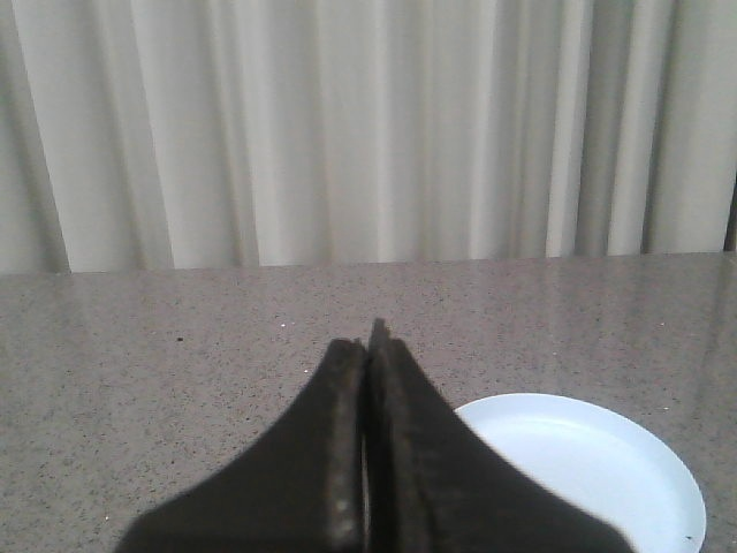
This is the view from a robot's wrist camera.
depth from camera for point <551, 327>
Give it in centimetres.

61.6 cm

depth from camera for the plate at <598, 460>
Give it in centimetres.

42.6 cm

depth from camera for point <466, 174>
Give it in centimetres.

77.5 cm

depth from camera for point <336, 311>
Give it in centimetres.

68.0 cm

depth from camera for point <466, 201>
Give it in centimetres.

79.0 cm

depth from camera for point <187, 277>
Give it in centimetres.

80.9 cm

